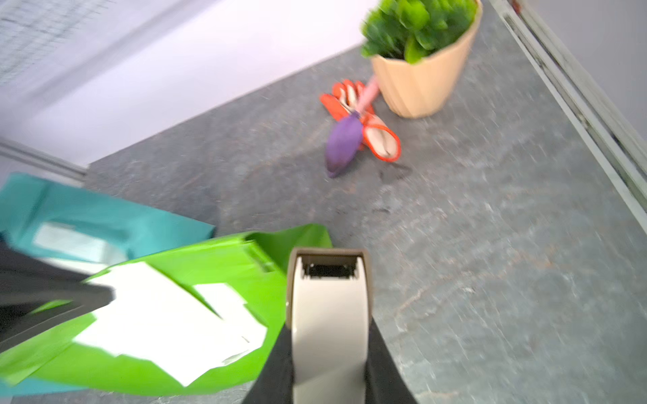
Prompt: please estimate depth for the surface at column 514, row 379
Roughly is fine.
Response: 0.24 meters.

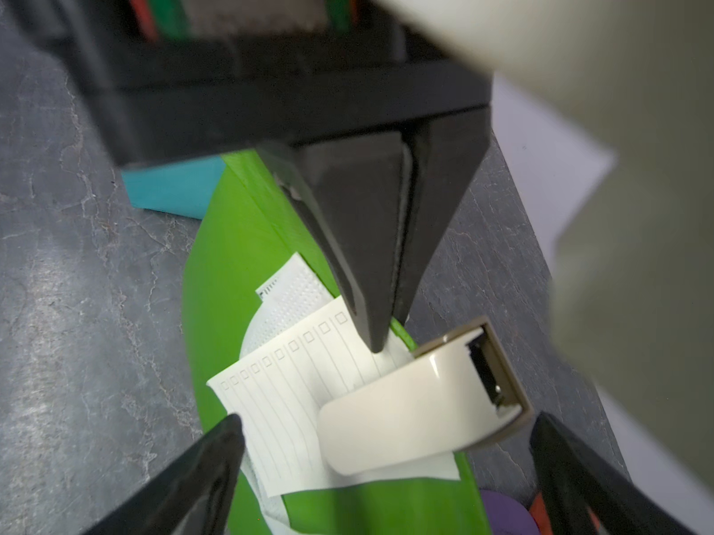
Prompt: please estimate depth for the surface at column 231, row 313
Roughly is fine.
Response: 0.15 meters.

